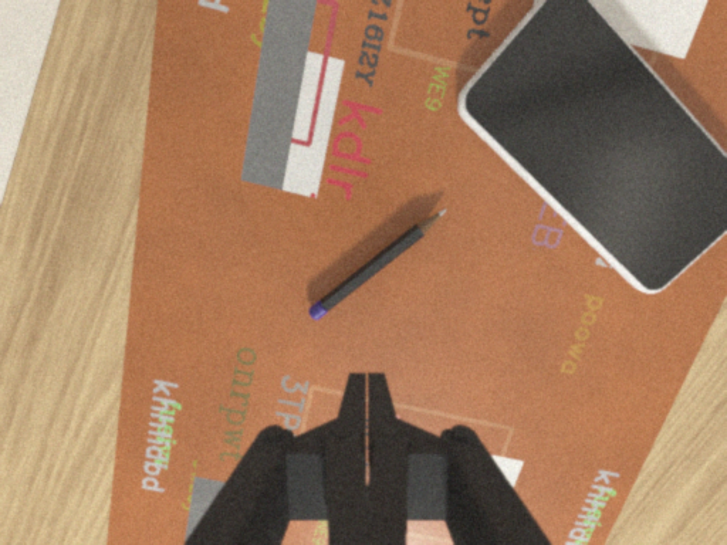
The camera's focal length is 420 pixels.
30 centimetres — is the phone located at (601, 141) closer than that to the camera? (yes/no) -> Yes.
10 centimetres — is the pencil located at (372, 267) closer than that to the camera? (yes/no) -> No.
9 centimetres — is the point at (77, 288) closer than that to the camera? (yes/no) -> No.
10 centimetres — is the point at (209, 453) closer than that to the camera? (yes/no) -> No.
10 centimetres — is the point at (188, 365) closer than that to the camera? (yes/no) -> No.
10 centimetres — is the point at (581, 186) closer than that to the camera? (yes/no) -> No.
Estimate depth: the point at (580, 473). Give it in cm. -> In camera coordinates, the point at (580, 473) has a depth of 25.1 centimetres.
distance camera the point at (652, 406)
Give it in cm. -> Relative to the camera, the point at (652, 406) sits at a depth of 23.9 centimetres.
